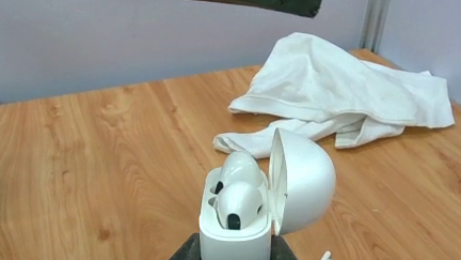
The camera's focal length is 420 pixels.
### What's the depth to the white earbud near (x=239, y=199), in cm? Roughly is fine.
11 centimetres

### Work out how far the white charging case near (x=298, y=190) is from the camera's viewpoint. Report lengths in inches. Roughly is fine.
4 inches

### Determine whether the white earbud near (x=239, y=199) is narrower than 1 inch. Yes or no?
Yes

